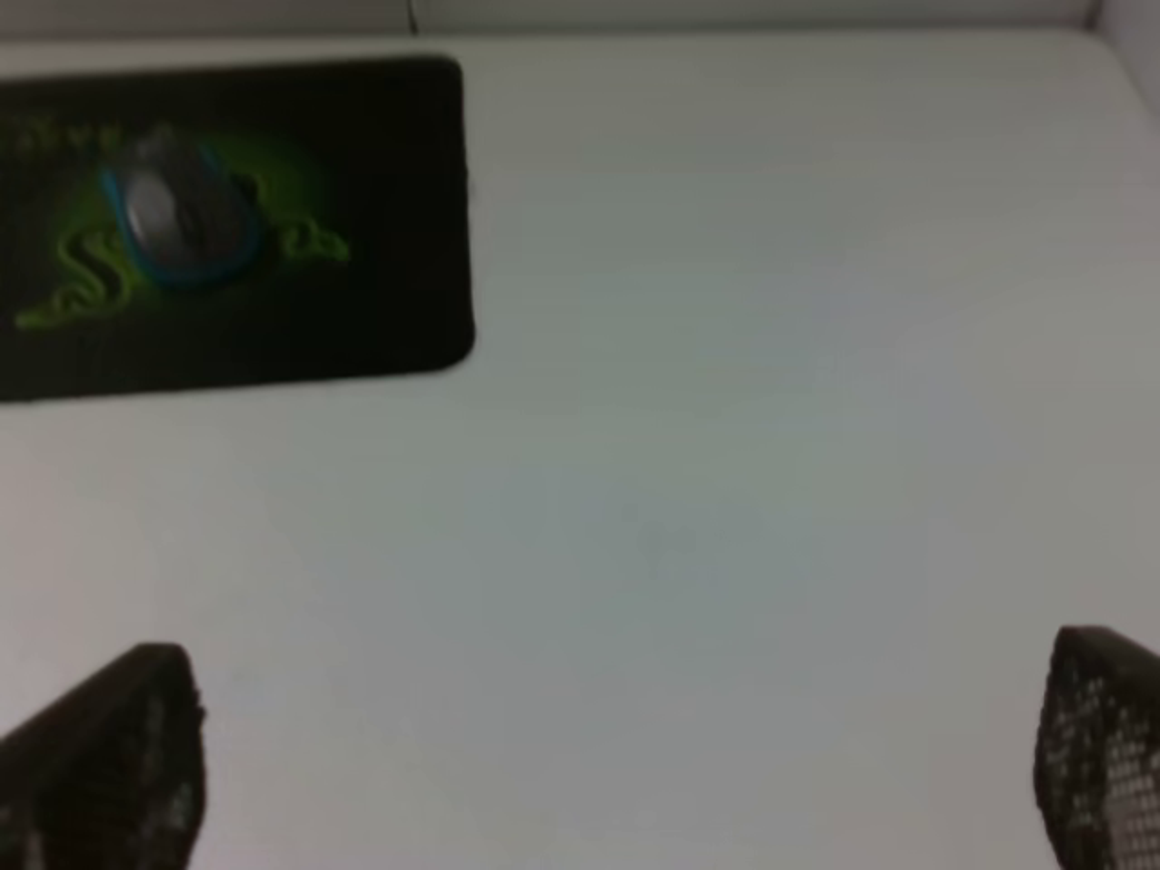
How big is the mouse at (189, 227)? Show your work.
True size ~ 7.9 cm
Edge pixels: (129, 147), (228, 279)
Size in the image = sqrt((228 - 129)**2 + (279 - 147)**2) = 165 px
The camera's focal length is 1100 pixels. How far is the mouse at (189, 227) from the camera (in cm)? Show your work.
Distance = focal length * true size / size in the image = 1100 * 7.9 / 165 = 52.7 cm
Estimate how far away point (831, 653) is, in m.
0.409
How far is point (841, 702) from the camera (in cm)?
39.8
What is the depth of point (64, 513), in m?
0.448
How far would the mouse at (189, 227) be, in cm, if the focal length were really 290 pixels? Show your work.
Distance = focal length * true size / size in the image = 290 * 7.9 / 165 = 13.9 cm
